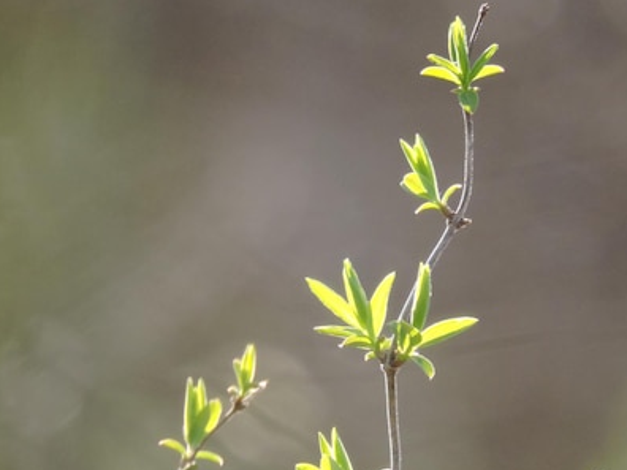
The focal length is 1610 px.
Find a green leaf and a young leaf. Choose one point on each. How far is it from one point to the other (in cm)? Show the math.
Green leaf: pixel (357, 298), depth ≈ 41.7 cm
Young leaf: pixel (421, 299), depth ≈ 40.9 cm
Gap in the image plane ≈ 1.7 cm
Depth gap = 41.7 - 40.9 = 0.8 cm
Distance = √(gap in the image plane² + depth gap²) = √(1.7² + 0.8²) = 1.9 cm
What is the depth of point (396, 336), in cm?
40.9
